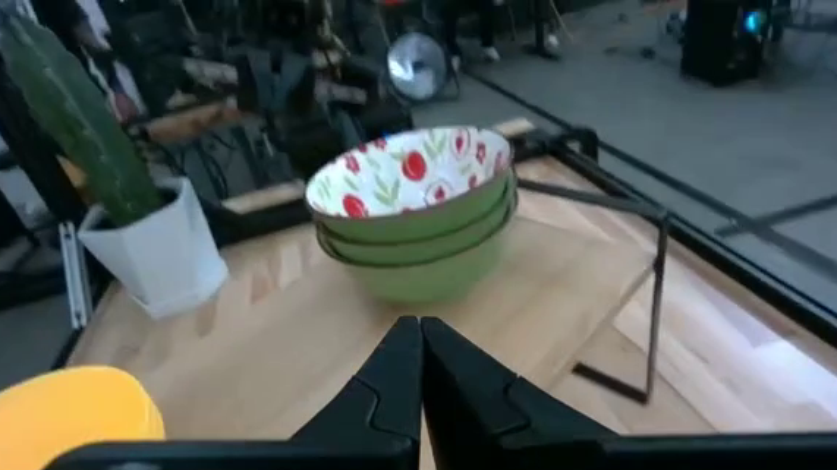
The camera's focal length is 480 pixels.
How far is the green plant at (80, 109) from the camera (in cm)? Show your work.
True size ~ 6.7 cm
Endpoints: (50, 132), (101, 95)
Apparent size = sqrt((101 - 50)**2 + (132 - 95)**2) = 63 px
Distance from the camera = focal length * true size / apparent size = 480 * 6.7 / 63 = 51.0 cm
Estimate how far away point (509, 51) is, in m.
4.910
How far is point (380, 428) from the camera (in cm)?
6.1
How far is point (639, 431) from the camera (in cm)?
35.6
